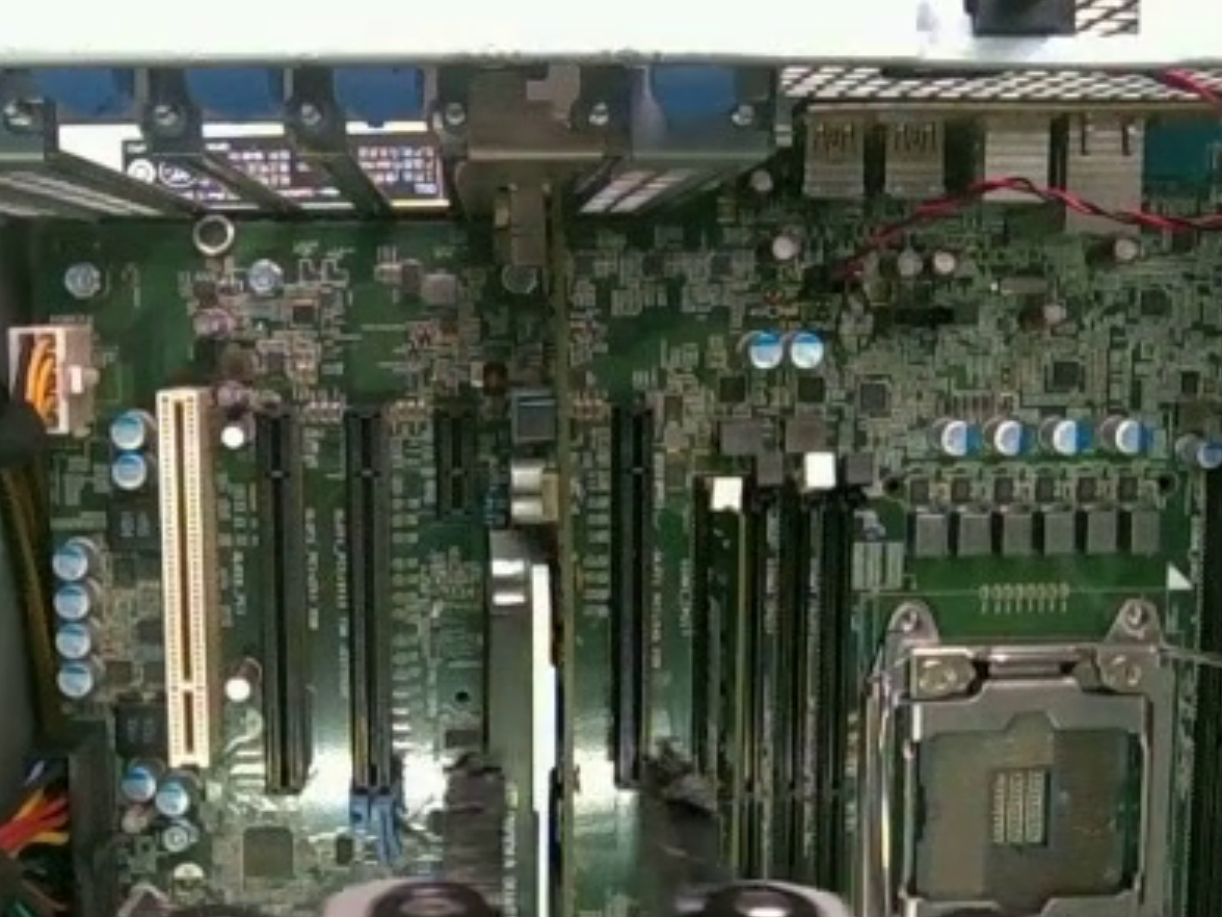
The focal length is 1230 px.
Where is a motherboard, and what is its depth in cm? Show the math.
Pixel: (444, 534)
Edges: (59, 676), (1203, 596)
Span in pixels = √((1203 - 59)² + (676 - 596)²) = 1147 px
True span ≈ 27.2 cm
Distance = focal length · true span / span in pixels = 1230 · 27.2 / 1147 = 29.2 cm
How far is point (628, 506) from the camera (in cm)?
28.7
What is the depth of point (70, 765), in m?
0.268
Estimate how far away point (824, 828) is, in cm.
29.5
